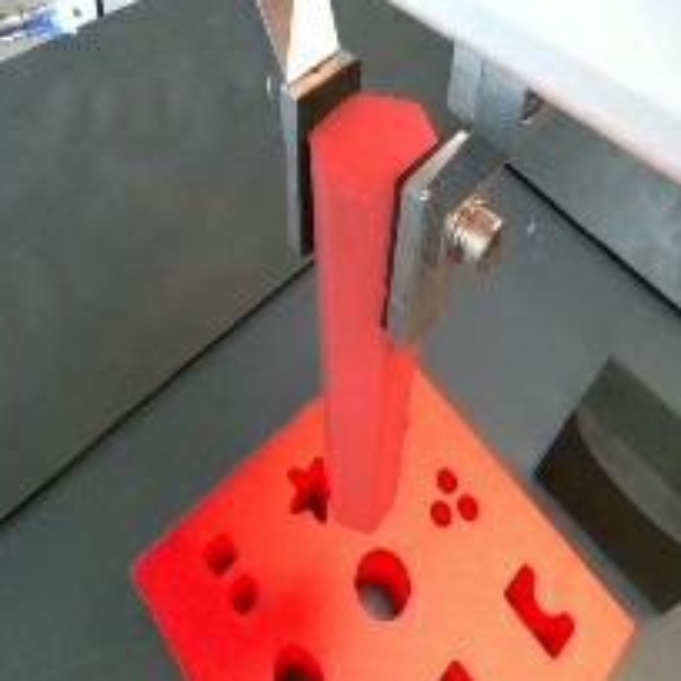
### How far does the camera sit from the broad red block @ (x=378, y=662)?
30.4 centimetres.

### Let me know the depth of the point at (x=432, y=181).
11.6 centimetres.

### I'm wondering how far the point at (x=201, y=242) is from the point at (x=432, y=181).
35.8 centimetres.

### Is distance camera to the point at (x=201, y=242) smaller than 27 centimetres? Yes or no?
No.

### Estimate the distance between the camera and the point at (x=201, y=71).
43.5 centimetres.

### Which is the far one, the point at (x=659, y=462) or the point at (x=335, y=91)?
The point at (x=659, y=462).

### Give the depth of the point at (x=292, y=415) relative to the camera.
43.7 centimetres.

